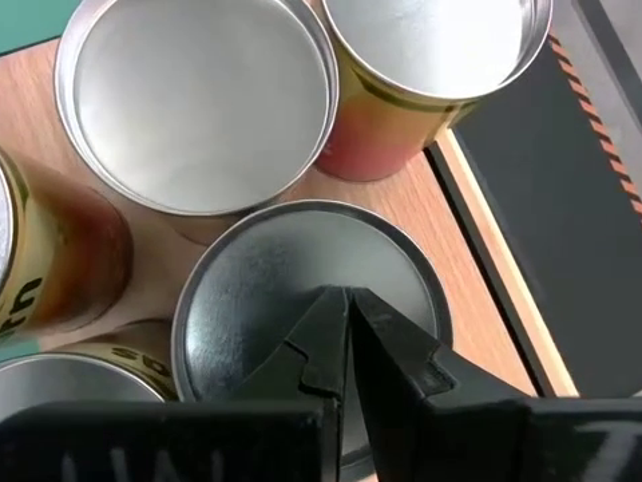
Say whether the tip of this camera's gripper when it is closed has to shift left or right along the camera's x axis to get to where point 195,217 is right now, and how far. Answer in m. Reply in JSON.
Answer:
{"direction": "left", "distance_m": 0.040}

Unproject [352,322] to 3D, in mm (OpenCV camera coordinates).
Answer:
(7, 17, 94)

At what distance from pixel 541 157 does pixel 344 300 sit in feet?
4.341

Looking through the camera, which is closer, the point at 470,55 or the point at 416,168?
the point at 470,55

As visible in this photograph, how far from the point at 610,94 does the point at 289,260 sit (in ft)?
5.051

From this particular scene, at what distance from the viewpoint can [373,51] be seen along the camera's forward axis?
11.9cm

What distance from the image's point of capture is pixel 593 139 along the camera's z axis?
1.269m

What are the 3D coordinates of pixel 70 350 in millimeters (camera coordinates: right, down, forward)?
(-60, 26, 102)

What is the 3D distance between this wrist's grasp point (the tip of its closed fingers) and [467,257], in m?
0.125

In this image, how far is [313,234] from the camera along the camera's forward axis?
11.0cm

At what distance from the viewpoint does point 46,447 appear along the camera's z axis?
35 millimetres

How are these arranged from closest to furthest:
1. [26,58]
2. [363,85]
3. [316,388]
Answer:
[316,388]
[363,85]
[26,58]

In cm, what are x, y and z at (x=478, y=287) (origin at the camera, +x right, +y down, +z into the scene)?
(7.7, 2.3, 21.6)

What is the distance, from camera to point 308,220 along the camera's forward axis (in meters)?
0.110

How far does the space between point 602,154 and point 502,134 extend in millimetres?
313

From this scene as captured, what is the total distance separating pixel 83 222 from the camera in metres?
0.141

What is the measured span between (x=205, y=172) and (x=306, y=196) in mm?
102

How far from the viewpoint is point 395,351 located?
0.073 metres

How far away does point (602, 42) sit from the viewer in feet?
4.310

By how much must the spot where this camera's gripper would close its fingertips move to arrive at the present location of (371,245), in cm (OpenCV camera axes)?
(0.4, -1.7, 0.2)

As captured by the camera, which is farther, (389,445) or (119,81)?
(119,81)

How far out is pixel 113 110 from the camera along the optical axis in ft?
0.347

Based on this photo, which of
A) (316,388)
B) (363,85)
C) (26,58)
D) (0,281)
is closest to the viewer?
(316,388)

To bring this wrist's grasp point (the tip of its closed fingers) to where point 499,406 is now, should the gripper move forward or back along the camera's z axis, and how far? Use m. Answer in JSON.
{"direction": "back", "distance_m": 0.070}

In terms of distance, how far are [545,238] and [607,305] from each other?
0.258m

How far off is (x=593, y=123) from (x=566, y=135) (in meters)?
0.098

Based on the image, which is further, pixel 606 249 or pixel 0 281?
pixel 606 249
